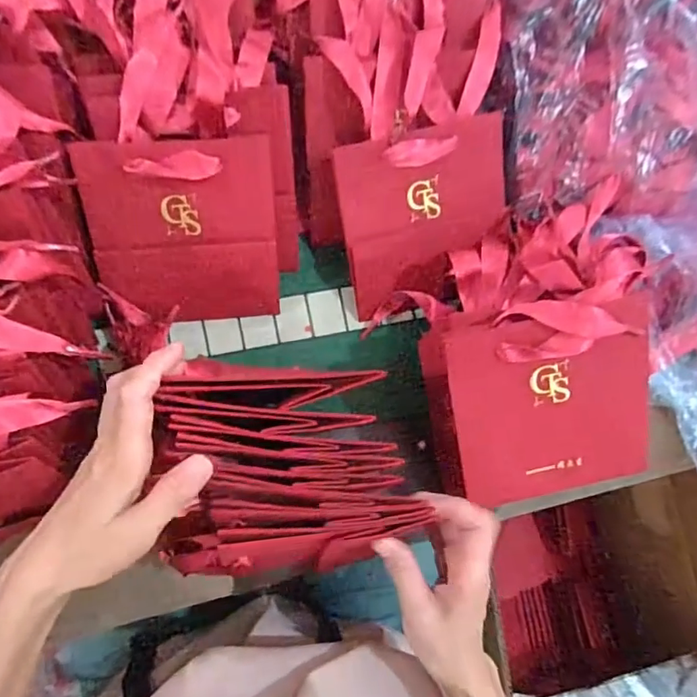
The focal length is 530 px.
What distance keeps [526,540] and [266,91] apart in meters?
0.764

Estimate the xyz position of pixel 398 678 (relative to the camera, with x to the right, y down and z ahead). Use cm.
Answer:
(3.8, 25.8, 37.7)

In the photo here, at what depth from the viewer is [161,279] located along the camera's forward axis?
426 millimetres

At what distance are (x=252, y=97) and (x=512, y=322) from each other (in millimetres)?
243

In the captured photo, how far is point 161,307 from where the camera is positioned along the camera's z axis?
1.398 feet

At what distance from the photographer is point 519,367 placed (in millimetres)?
384

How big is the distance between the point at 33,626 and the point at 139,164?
303 mm

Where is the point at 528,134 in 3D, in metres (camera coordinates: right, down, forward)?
(0.145, -0.166, 0.480)

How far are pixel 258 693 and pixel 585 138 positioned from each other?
0.478 metres

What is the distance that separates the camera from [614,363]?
1.276ft

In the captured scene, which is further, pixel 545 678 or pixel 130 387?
pixel 545 678

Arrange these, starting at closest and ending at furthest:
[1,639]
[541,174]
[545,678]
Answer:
[1,639] → [541,174] → [545,678]

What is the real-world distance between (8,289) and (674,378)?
51.6 centimetres

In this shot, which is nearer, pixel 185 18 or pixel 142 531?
pixel 142 531

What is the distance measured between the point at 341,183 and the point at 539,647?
80.2 cm

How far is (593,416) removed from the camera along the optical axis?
15.72 inches

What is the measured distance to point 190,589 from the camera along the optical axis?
41.3 centimetres

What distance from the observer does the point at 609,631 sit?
31.83 inches

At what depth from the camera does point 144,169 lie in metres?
0.385

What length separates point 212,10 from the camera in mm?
416

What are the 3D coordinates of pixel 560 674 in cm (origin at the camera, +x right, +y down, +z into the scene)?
(34.3, 53.7, 80.6)

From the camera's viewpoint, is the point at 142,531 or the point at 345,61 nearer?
the point at 142,531

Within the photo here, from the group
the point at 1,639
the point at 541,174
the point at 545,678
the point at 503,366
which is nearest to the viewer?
the point at 1,639
